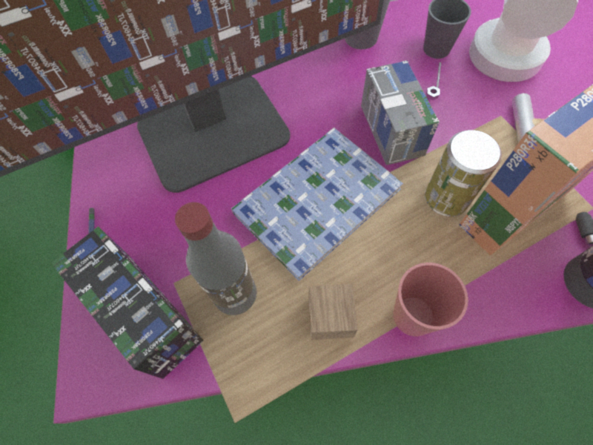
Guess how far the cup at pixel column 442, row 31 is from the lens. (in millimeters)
694
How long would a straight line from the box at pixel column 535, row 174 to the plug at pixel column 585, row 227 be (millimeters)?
217
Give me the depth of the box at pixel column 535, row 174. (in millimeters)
437
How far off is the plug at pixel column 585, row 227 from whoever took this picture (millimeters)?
580
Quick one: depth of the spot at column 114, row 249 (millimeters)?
498
